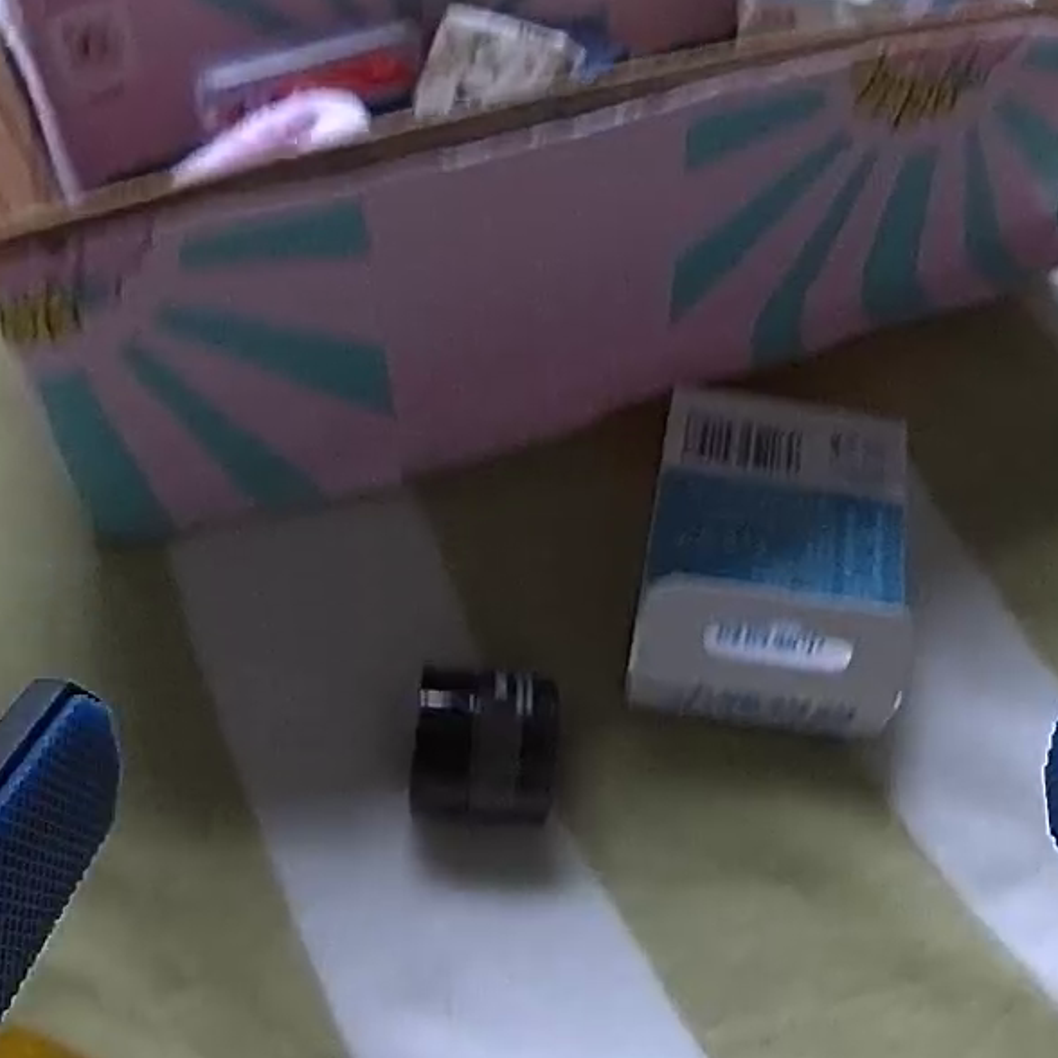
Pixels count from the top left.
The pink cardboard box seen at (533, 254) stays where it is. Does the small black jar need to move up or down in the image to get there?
up

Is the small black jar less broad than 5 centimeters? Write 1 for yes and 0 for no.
1

